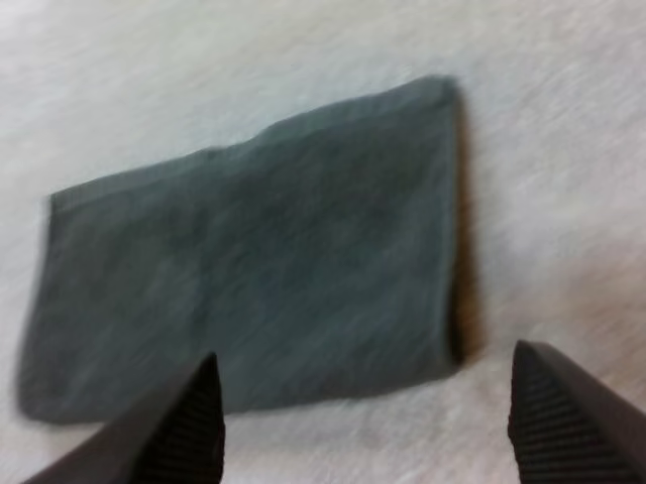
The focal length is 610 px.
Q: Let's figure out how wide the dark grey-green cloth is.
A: ~15.6 centimeters
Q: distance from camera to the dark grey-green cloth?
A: ~32.6 centimeters
